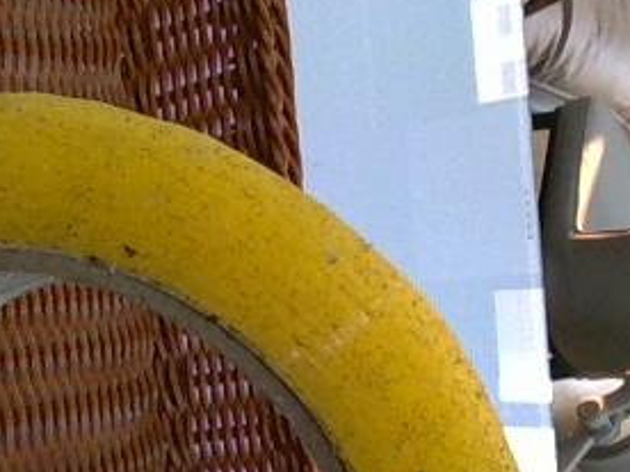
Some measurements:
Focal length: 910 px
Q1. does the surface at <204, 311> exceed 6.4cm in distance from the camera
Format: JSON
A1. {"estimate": true}

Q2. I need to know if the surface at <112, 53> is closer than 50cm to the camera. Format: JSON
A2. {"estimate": true}

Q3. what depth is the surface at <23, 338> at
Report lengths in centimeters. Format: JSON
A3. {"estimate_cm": 31.2}

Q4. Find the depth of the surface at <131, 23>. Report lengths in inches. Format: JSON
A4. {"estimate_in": 14.2}

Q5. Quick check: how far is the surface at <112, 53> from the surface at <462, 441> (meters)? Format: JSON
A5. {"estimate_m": 0.303}

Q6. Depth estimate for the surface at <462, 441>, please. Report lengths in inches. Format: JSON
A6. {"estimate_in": 3.2}

